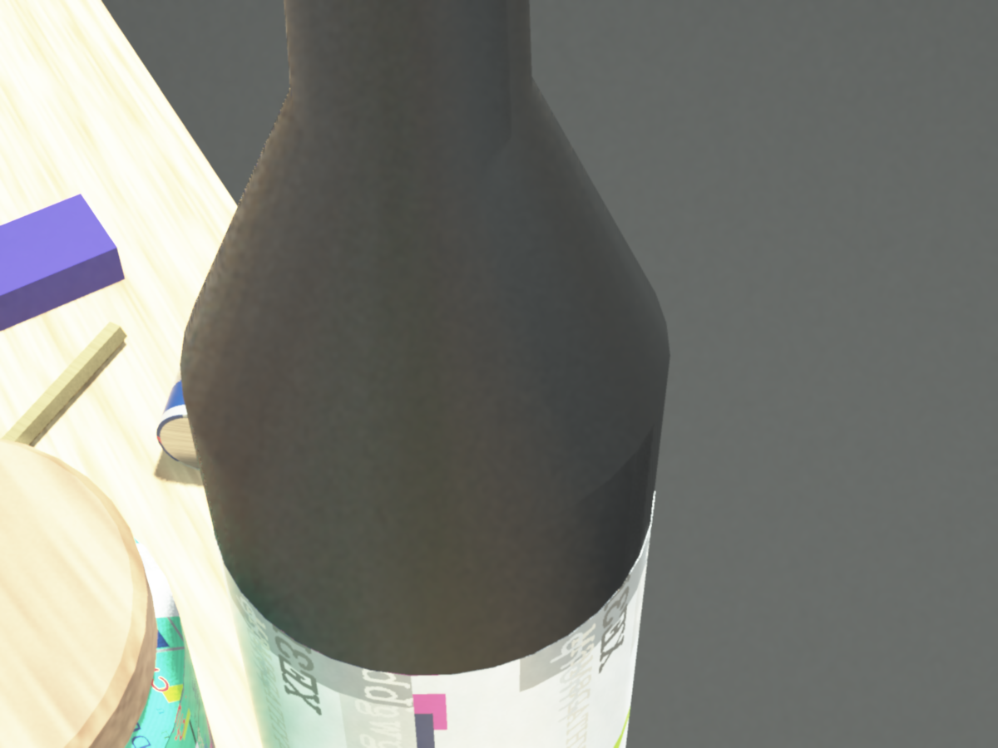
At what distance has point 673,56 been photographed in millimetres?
1538

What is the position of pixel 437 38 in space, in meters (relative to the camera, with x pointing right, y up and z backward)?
(-0.007, 0.040, -0.199)

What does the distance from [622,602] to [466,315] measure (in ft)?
0.257

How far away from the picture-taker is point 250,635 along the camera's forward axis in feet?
0.939

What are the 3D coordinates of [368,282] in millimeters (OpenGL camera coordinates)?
(-17, 12, -221)

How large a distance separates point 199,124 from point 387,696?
49.65 inches

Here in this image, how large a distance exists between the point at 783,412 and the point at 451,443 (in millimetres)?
1061

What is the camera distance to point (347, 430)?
23.2 cm

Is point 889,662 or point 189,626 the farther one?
point 889,662

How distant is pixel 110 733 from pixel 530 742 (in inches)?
2.81

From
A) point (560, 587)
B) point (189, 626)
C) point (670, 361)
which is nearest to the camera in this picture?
point (560, 587)

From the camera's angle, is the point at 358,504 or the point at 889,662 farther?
the point at 889,662

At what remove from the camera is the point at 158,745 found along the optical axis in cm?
27.9

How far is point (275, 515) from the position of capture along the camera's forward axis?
0.244m

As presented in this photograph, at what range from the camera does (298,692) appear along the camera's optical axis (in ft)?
0.935

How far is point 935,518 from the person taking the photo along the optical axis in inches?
47.52

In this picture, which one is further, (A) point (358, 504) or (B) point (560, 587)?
(B) point (560, 587)

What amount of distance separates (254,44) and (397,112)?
138.7 centimetres

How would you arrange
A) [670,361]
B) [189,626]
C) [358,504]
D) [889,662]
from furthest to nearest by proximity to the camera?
[670,361], [889,662], [189,626], [358,504]

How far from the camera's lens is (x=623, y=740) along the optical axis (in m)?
0.337

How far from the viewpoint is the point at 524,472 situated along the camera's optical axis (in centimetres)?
23.7

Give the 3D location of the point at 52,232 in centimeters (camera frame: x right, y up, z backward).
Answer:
(-13.7, 4.4, -52.1)

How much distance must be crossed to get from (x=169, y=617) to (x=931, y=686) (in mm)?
909
